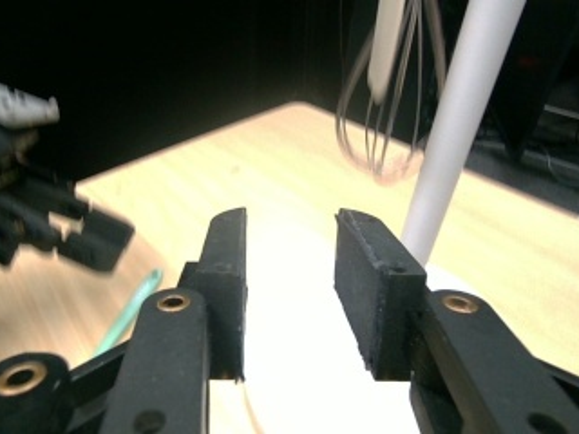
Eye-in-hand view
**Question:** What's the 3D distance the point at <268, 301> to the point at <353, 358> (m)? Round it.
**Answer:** about 0.08 m

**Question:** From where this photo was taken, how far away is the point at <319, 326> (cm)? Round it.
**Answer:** about 32 cm

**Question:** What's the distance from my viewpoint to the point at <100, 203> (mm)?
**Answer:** about 466 mm

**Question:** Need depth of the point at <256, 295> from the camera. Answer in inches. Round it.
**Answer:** about 14 in

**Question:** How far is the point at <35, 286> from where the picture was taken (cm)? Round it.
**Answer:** about 36 cm

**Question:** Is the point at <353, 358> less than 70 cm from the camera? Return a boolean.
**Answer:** true

